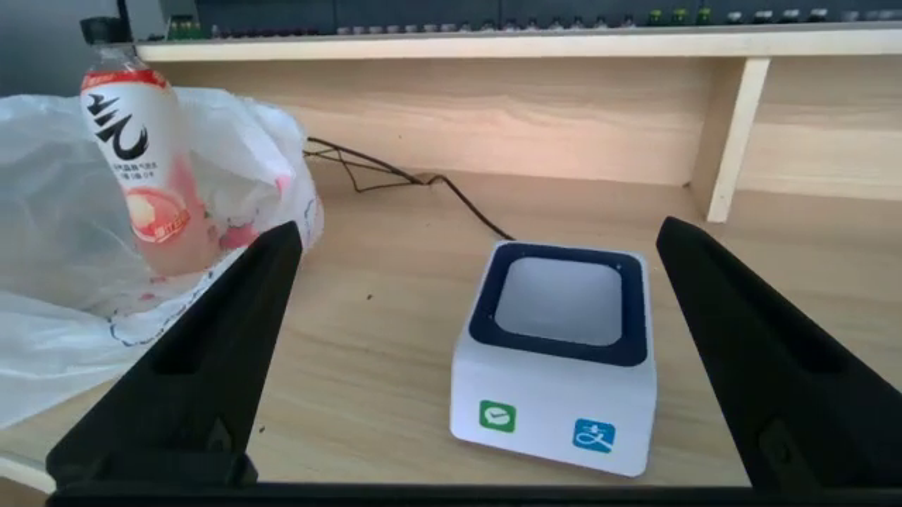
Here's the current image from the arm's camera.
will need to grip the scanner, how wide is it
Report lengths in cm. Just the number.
9.0
